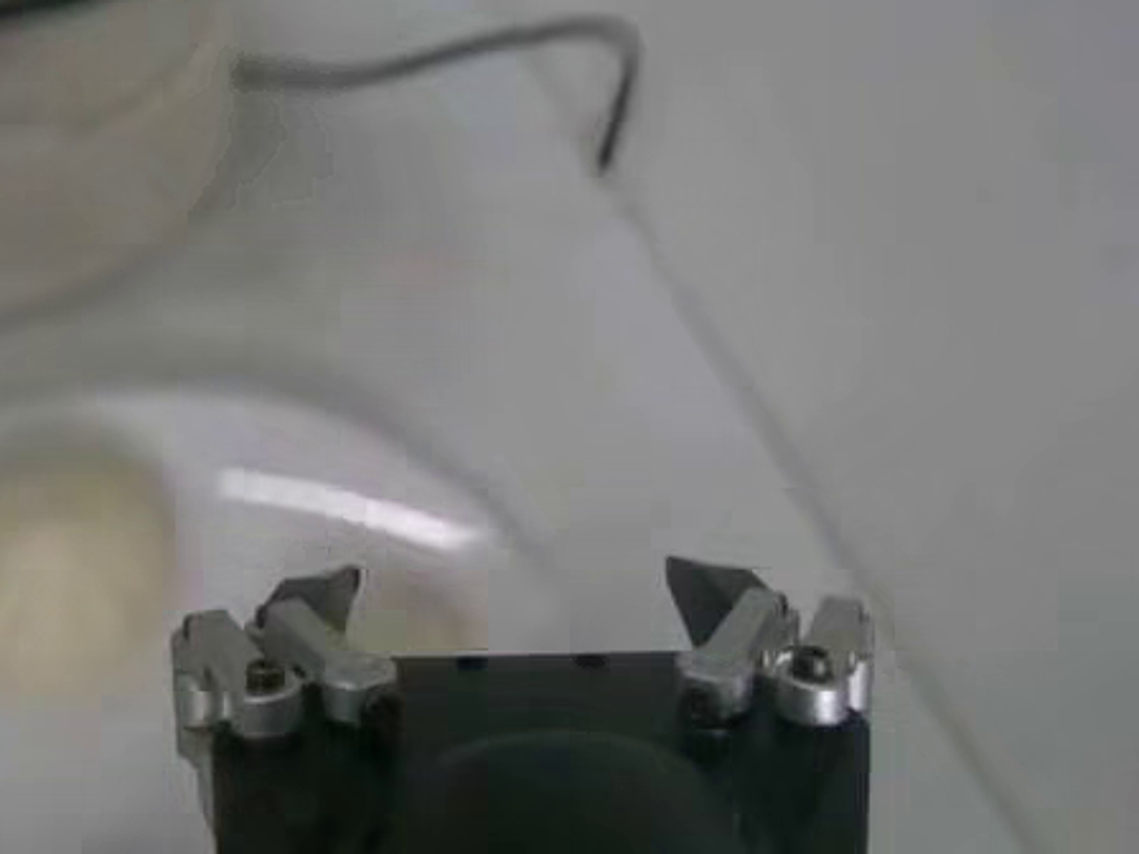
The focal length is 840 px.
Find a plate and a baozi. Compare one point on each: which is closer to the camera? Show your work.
Plate: at (339, 504), depth ~ 34.2 cm
Baozi: at (44, 555), depth ~ 30.4 cm
Comparison: 30.4 < 34.2
Answer: baozi
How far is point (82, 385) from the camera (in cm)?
35.3
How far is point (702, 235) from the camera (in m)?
0.452
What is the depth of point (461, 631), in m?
0.330
